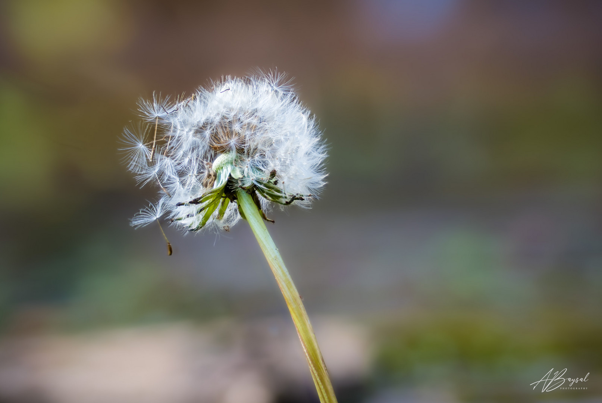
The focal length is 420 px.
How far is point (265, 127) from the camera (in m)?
0.08
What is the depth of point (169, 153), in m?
0.08
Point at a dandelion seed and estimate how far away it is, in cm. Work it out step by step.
Location: (234, 171)
Edges: (193, 94), (335, 402)
Apparent size = sqrt((335 - 193)^2 + (402 - 94)^2) = 339 px
Actual size: about 6.6 cm
Depth = focal length * actual size / apparent size = 420 * 6.6 / 339 = 8.2 cm
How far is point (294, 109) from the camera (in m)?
0.09
